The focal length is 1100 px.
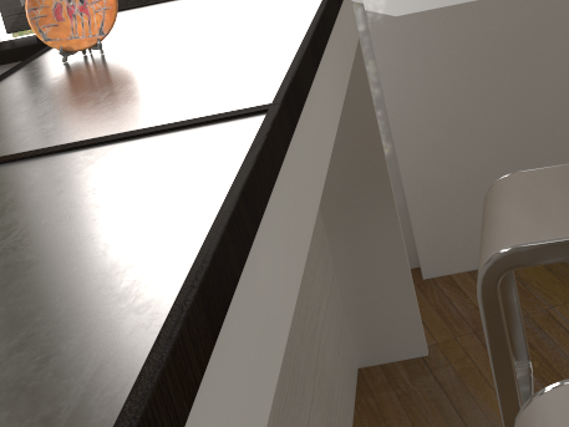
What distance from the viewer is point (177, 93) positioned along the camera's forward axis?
171 centimetres

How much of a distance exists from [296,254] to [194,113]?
0.28m

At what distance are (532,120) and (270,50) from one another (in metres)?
1.76

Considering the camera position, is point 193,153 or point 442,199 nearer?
point 193,153

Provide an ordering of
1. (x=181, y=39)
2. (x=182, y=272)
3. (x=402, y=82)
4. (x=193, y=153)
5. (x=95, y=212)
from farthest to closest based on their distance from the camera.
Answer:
(x=402, y=82)
(x=181, y=39)
(x=193, y=153)
(x=95, y=212)
(x=182, y=272)

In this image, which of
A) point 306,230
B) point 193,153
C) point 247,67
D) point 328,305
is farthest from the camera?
point 328,305

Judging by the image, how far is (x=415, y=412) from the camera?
289 centimetres

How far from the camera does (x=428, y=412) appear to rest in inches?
113

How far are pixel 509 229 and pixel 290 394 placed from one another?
23.1 inches

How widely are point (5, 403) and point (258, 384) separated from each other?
0.32 metres

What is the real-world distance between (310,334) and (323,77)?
2.55 feet

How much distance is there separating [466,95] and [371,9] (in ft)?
1.33

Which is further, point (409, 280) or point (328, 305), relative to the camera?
point (409, 280)

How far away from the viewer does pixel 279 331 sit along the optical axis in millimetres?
1211

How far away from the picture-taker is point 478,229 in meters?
3.59

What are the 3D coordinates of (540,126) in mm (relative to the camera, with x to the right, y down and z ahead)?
(814, -275, 3447)

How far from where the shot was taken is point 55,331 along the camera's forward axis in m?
0.91

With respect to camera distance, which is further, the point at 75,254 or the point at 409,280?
the point at 409,280

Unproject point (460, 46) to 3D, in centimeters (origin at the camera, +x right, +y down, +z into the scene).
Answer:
(55, -52, 339)

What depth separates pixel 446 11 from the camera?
3356 millimetres

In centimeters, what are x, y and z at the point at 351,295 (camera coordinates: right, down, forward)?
(19, 23, 313)

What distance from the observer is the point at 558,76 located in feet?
11.1

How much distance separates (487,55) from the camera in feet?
11.1
